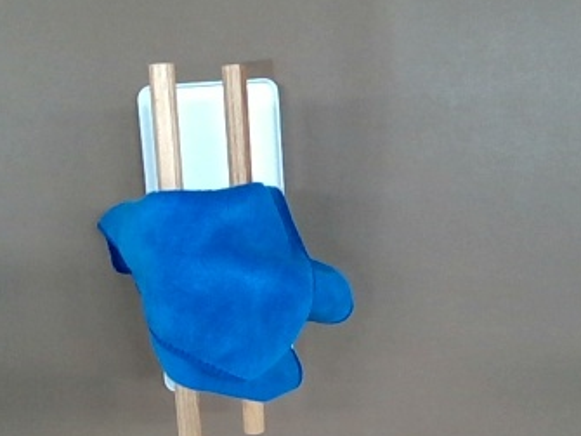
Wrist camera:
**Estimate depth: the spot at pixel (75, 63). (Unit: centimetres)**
51.4 centimetres

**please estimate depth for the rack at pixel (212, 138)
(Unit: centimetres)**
52.0 centimetres

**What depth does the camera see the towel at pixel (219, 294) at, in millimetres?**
395 millimetres

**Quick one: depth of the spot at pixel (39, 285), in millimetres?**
525 millimetres

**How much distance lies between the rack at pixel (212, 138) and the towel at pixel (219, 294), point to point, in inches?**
6.5 inches

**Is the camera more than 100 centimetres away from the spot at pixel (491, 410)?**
Nope

